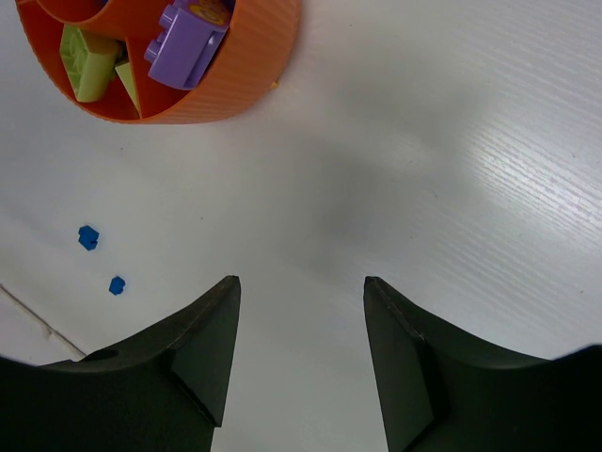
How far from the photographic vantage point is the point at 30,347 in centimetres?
43.3

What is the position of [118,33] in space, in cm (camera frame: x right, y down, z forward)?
(-9.4, -9.8, 18.2)

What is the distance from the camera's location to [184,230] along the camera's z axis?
12.73 inches

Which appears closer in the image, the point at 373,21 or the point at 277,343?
the point at 373,21

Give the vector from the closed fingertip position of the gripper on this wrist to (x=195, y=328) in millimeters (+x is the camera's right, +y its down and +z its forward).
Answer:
(-25, 3, -56)

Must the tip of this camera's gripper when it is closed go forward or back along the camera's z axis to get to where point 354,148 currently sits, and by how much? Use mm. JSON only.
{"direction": "forward", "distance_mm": 109}

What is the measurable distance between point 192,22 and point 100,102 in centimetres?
10.1

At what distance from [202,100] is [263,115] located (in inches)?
3.36

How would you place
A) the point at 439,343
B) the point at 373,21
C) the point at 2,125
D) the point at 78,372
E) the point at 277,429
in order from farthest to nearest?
the point at 2,125 → the point at 277,429 → the point at 373,21 → the point at 439,343 → the point at 78,372

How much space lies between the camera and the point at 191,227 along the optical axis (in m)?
0.320

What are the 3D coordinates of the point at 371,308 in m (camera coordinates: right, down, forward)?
(0.023, 0.028, 0.135)

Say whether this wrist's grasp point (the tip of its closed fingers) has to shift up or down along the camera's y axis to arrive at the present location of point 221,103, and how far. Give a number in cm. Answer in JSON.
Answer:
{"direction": "up", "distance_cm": 9.4}

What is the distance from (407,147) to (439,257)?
0.258 feet

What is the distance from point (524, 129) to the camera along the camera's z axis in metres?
0.221

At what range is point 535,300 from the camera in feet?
0.790

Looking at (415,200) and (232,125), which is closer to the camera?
(415,200)

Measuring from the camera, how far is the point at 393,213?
0.849ft

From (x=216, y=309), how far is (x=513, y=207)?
202 millimetres

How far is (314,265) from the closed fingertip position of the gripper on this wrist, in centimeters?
14.0

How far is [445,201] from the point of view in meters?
0.245

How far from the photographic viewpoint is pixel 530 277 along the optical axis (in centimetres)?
23.9

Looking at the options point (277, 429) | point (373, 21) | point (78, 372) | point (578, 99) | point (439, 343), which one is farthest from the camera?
point (277, 429)

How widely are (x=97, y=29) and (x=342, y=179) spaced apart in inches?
6.53

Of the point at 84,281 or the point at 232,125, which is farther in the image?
the point at 84,281

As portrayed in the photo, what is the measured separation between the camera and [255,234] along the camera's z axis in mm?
300

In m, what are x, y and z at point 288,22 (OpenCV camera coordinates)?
(-0.011, -0.122, 0.214)

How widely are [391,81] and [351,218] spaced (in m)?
0.096
